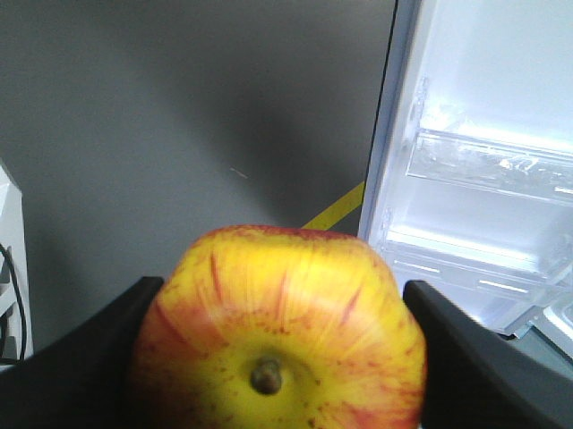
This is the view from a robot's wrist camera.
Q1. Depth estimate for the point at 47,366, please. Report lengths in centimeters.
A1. 7.6

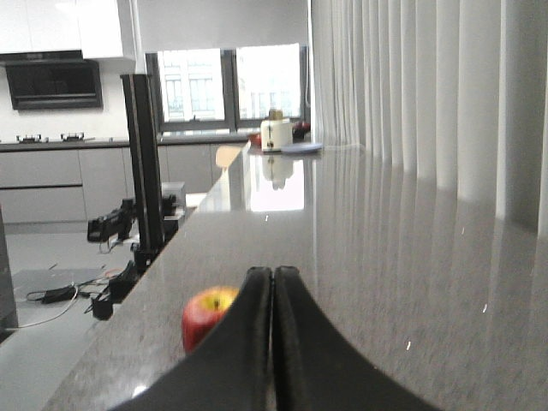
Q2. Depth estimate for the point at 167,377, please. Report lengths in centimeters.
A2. 7.2

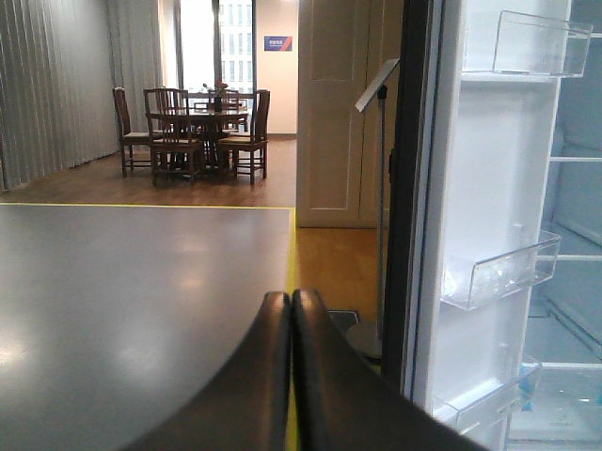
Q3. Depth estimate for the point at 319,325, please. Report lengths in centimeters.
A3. 9.6

